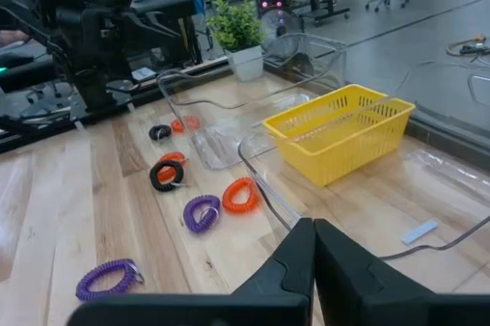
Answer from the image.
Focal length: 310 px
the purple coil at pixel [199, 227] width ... 4.9 cm.
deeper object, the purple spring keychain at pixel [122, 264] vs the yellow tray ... The yellow tray.
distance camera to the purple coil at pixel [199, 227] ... 33.4 cm.
